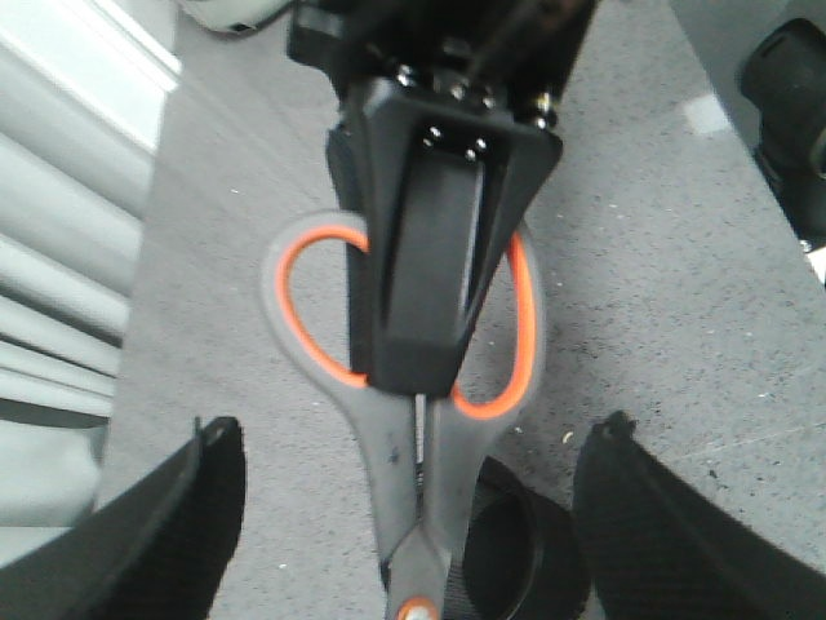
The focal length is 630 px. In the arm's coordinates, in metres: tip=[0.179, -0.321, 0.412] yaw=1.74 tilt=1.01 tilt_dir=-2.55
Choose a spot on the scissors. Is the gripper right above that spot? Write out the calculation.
Scissors: at (420, 517)
Spot straight below the gripper: (706, 593)
Offset right in the image ≈ -0.029 m
Offset up in the image ≈ 0.002 m
Image right, in the arm's axes = (cos(yaw), sin(yaw)) = (cos(1.74), sin(1.74)) = (-0.168, 0.986)
Image up, in the arm's axes = (-sin(yaw), cos(yaw)) = (-0.986, -0.168)
Move = offset right × image right + offset up × image up = -0.029 × (-0.168, 0.986) + 0.002 × (-0.986, -0.168) = (0.003, -0.029) m
Goal = tip + move = (0.179, -0.321) + (0.003, -0.029) = (0.182, -0.350) m
Length of the move = √(0.003² + (-0.029)²) = 0.029 m
Lined up (within 0.02 m)? 0.029 ≥ 0.02, so no
